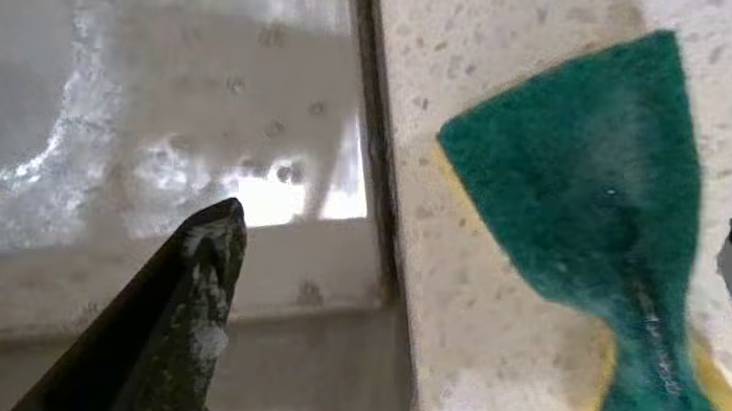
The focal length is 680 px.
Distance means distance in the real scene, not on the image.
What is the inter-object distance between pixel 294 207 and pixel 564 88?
0.832ft

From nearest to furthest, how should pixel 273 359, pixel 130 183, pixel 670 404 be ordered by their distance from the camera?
1. pixel 670 404
2. pixel 273 359
3. pixel 130 183

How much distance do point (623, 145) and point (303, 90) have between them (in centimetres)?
26.5

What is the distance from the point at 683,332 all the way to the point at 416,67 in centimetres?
9.6

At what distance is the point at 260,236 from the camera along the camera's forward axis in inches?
15.84

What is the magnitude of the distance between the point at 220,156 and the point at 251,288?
7.9cm

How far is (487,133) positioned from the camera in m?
0.17

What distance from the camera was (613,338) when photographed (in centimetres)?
16.8

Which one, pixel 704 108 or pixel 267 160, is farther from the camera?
pixel 267 160

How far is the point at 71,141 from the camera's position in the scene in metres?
0.41

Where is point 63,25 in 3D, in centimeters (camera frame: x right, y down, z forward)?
(-17.4, -10.3, 41.4)

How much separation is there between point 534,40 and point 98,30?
31.0 centimetres

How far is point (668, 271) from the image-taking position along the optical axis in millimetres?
161

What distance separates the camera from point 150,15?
1.347 ft

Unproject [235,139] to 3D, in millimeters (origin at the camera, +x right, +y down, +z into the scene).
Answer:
(-76, -38, 405)

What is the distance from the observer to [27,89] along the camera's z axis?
0.41m

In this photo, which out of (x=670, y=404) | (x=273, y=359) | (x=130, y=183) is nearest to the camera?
(x=670, y=404)

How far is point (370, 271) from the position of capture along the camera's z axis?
39.6 centimetres

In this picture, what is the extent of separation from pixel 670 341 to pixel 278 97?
0.963 ft

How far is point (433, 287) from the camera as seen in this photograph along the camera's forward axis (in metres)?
0.17

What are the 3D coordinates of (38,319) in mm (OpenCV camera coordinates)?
(-191, 67, 404)

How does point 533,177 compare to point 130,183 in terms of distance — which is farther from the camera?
point 130,183

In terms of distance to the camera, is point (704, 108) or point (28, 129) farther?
point (28, 129)
